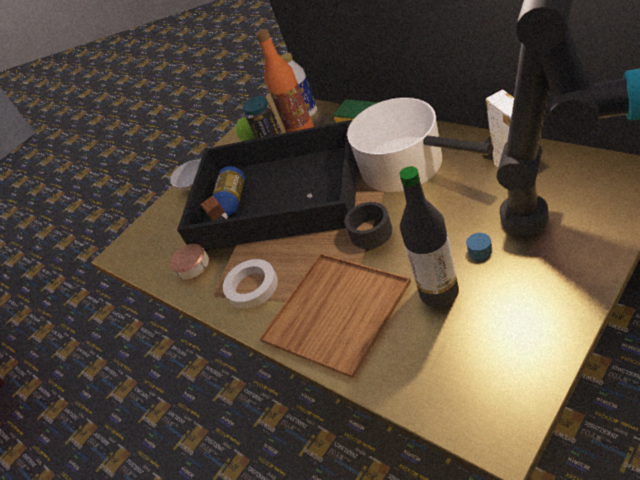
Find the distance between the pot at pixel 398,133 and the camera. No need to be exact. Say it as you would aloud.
one hundred fifty centimetres
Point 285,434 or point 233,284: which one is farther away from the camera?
point 285,434
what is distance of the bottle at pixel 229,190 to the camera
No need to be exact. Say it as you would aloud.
one hundred forty-eight centimetres
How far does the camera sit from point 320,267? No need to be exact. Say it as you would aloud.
one hundred twenty-nine centimetres
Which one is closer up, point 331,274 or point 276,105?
point 331,274
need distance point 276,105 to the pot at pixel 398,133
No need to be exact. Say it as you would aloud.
thirty-three centimetres
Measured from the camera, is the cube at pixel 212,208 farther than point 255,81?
no
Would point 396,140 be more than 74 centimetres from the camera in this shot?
yes
